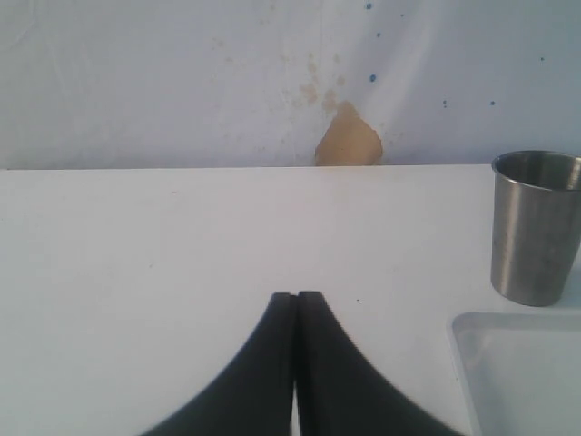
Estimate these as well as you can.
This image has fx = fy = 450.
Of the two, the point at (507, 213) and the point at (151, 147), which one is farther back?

the point at (151, 147)

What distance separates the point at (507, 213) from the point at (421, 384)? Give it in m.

around 0.161m

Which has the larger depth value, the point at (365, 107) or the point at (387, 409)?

the point at (365, 107)

